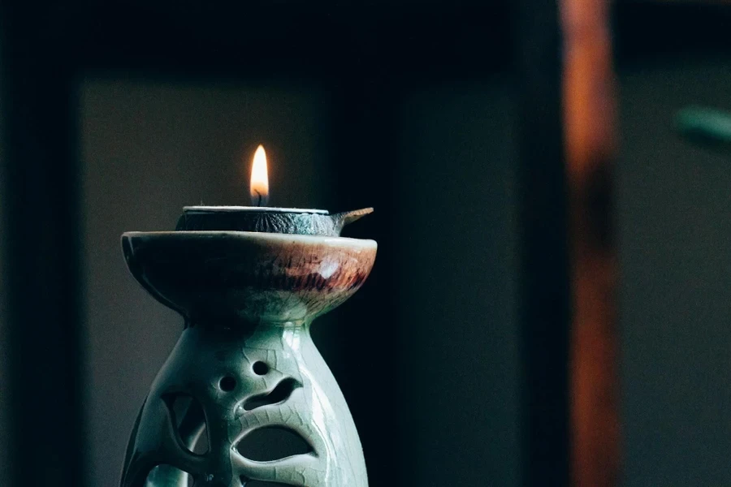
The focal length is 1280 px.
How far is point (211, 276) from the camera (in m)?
0.346
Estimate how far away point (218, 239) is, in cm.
34.1
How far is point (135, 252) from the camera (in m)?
0.353
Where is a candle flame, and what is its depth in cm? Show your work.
Location: (259, 178)
Endpoints: (259, 205), (260, 145)
Apparent span = √((260 - 259)² + (205 - 145)²) = 60 px
True span ≈ 1.8 cm
Depth = focal length · true span / apparent span = 1280 · 1.8 / 60 = 38.4 cm
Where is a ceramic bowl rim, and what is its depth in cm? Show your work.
Location: (261, 237)
Endpoints: (124, 232), (378, 244)
Apparent span = √((378 - 124)² + (244 - 232)²) = 254 px
True span ≈ 6.9 cm
Depth = focal length · true span / apparent span = 1280 · 6.9 / 254 = 34.8 cm
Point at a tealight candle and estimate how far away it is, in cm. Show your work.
Location: (266, 213)
Endpoints: (183, 209), (370, 212)
Apparent span = √((370 - 183)² + (212 - 209)²) = 187 px
True span ≈ 5.2 cm
Depth = focal length · true span / apparent span = 1280 · 5.2 / 187 = 35.6 cm
